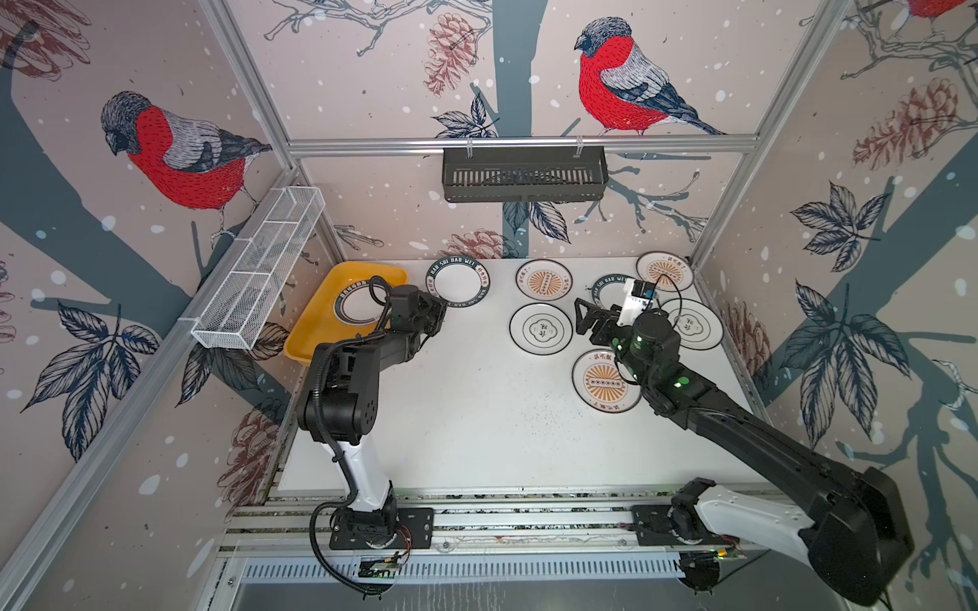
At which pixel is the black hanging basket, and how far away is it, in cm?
(494, 177), 107.2 cm
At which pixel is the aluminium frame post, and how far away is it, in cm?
(307, 178), 101.2 cm
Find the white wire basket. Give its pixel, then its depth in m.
(242, 298), 0.735 m
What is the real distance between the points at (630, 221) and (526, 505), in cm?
85.3
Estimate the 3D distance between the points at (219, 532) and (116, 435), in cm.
36.7
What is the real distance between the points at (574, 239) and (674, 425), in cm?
73.9
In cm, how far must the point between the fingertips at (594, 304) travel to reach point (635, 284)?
12.5
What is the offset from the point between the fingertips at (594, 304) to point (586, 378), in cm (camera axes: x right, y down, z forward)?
2.3, 19.7, 17.5
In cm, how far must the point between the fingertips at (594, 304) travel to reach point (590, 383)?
26.6
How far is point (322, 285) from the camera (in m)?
1.09
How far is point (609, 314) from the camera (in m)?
0.68
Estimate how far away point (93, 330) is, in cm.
51.9
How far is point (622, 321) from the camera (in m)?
0.68
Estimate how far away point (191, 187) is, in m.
0.69
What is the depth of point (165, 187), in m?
0.63
